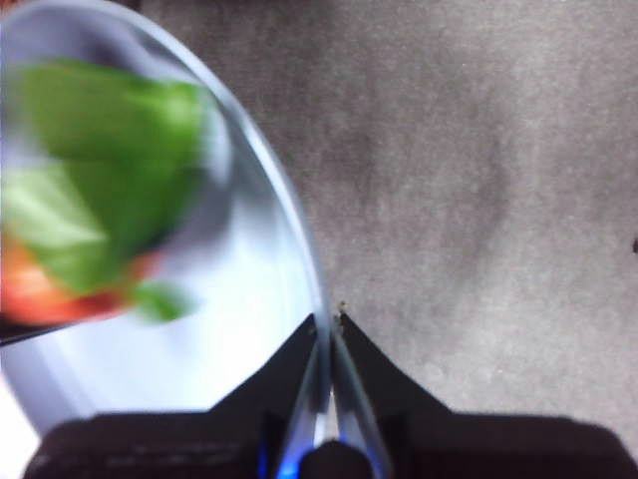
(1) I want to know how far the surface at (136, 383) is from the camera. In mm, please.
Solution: 194 millimetres.
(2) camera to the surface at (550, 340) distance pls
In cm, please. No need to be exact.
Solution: 19 centimetres.
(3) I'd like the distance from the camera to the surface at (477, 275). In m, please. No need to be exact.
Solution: 0.20 metres.
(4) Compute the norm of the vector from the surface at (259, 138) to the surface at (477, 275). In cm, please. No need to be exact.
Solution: 12 centimetres.
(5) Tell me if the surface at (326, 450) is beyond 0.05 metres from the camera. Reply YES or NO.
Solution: YES.
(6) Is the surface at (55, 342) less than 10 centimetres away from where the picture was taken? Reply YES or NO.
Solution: NO.
